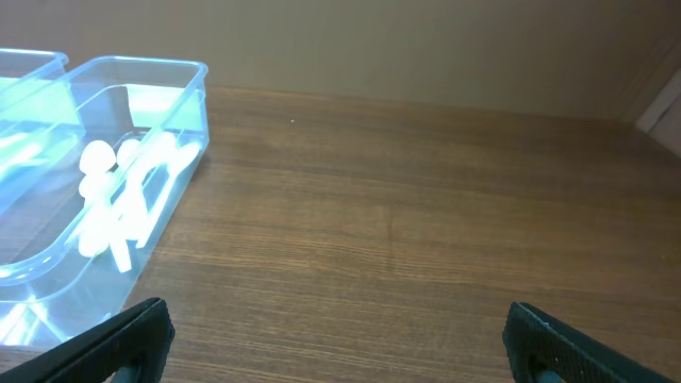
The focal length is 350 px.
<question>How far does the surface at [67, 250] lie from the point of view of this shot? Answer in a sentence.</question>
<answer>Its depth is about 18.5 cm.</answer>
<question>Depth estimate for the surface at [178, 83], please. Tell me briefly.</question>
<answer>About 41.6 cm.</answer>
<question>The surface at [22, 325] nearer to the lens than the surface at [376, 110]? (Y/N)</question>
<answer>Y</answer>
<question>The surface at [530, 325]: less than 3 cm from camera? (Y/N)</question>
<answer>N</answer>
<question>Need depth of the surface at [76, 59] from the camera. Answer in a sentence.</question>
<answer>It's 58.4 cm away.</answer>
<question>What is the distance between the camera and the surface at [519, 240]? Answer in a sentence.</question>
<answer>That's 35.6 cm.</answer>
